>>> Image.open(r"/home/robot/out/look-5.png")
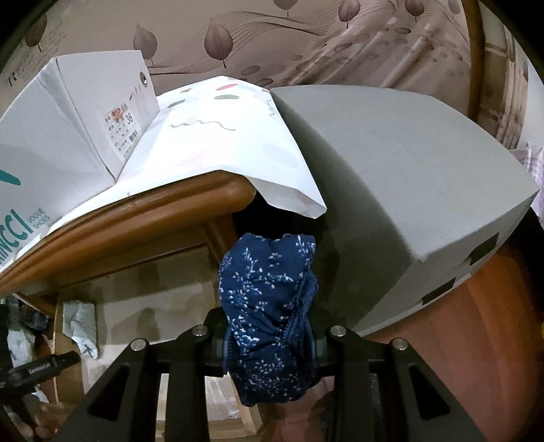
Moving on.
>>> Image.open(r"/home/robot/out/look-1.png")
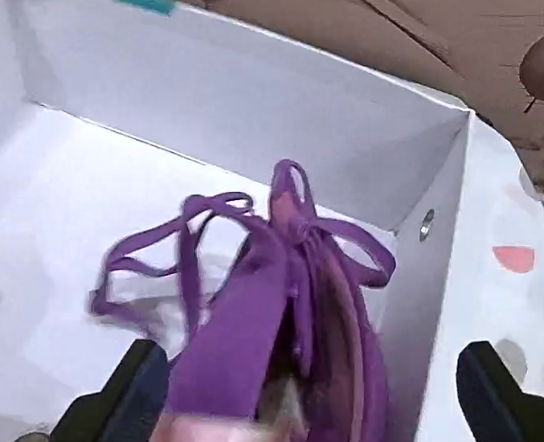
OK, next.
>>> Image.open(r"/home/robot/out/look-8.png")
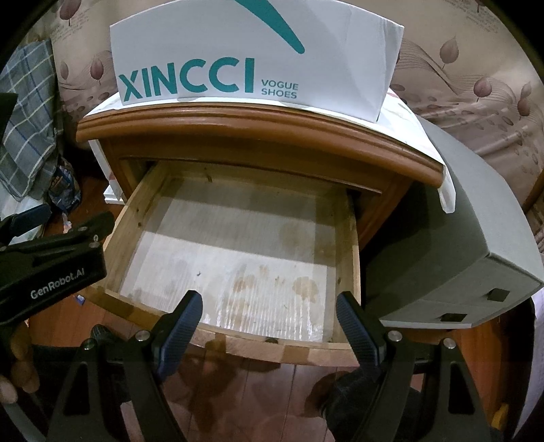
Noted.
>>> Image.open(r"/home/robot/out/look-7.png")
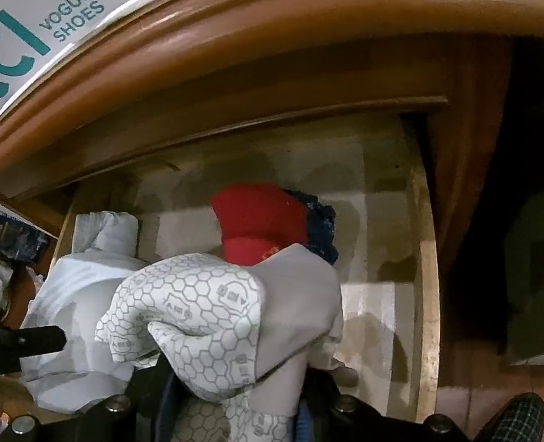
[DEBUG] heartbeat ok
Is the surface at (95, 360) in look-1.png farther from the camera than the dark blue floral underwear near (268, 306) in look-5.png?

yes

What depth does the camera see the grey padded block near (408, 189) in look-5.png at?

12.6 centimeters

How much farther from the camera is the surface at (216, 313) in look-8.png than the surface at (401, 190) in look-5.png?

14.8 centimeters

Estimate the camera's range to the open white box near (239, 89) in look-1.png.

26.6 centimeters

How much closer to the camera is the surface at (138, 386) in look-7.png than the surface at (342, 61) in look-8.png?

4.2 centimeters

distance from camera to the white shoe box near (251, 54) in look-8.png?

13.1 centimeters

